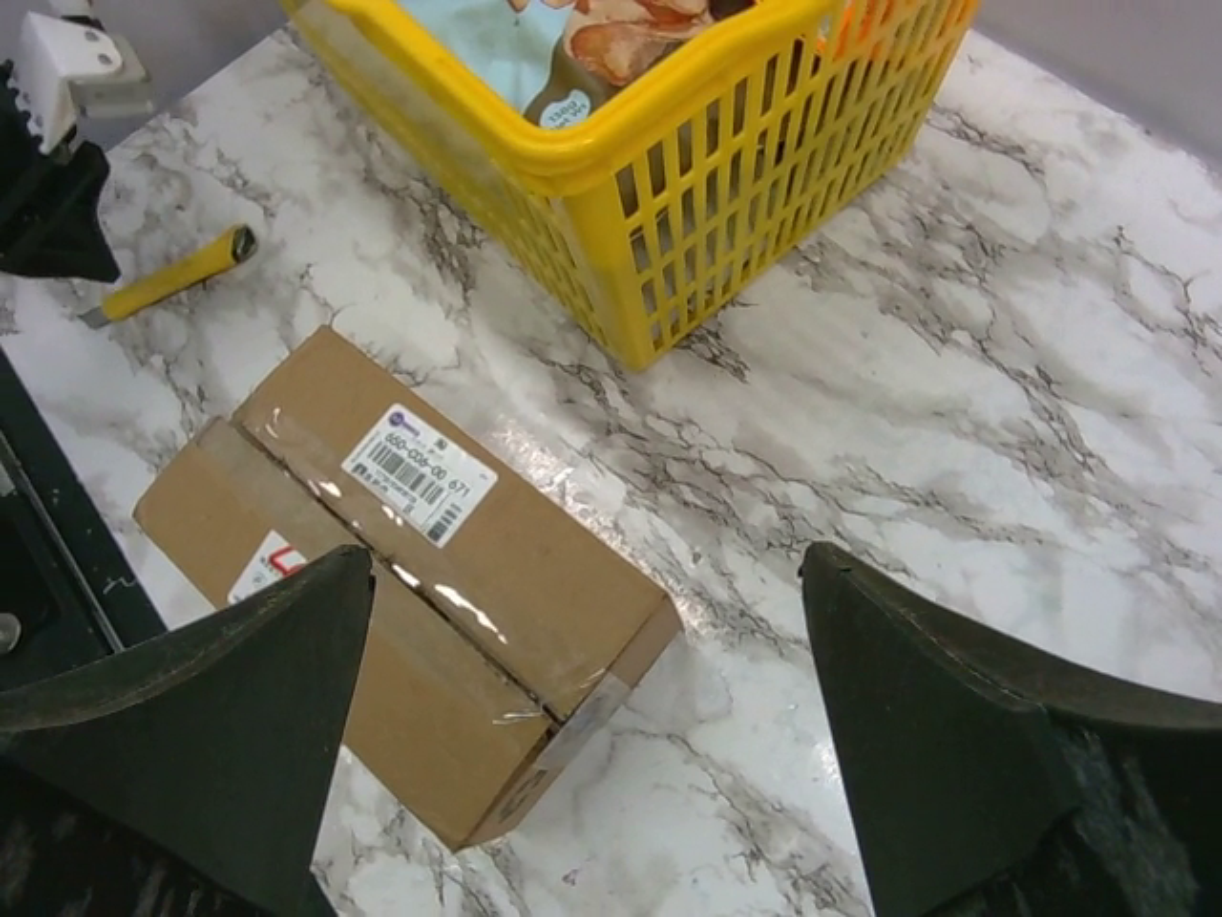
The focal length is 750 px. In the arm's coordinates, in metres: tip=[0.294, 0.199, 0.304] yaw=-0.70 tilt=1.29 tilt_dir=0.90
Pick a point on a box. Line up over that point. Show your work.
Box: at (516, 629)
Where the gripper would land: (670, 707)
Gap right in the picture ~ -0.064 m
Gap up in the picture ~ 0.027 m
Picture right, in the arm's axes = (cos(yaw), sin(yaw)) = (cos(-0.70), sin(-0.70)) = (0.765, -0.644)
Picture up, in the arm's axes = (-sin(yaw), cos(yaw)) = (0.644, 0.765)
Move = gap right * picture right + gap up * picture up = -0.064 * (0.765, -0.644) + 0.027 * (0.644, 0.765) = (-0.032, 0.062) m
Goal = tip + move = (0.294, 0.199) + (-0.032, 0.062) = (0.262, 0.261) m
Length of the move = sqrt((-0.032)**2 + 0.062**2) = 0.070 m
Lined up already (within 0.02 m)? 0.070 >= 0.02, so no
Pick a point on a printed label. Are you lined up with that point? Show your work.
Printed label: at (405, 463)
Where the gripper would land: (670, 707)
Gap right in the picture ~ -0.125 m
Gap up in the picture ~ 0.113 m
Picture right, in the arm's axes = (cos(yaw), sin(yaw)) = (cos(-0.70), sin(-0.70)) = (0.765, -0.644)
Picture up, in the arm's axes = (-sin(yaw), cos(yaw)) = (0.644, 0.765)
Move = gap right * picture right + gap up * picture up = -0.125 * (0.765, -0.644) + 0.113 * (0.644, 0.765) = (-0.023, 0.167) m
Goal = tip + move = (0.294, 0.199) + (-0.023, 0.167) = (0.271, 0.366) m
Length of the move = sqrt((-0.023)**2 + 0.167**2) = 0.169 m
Lined up (within 0.02 m)? 0.169 >= 0.02, so no
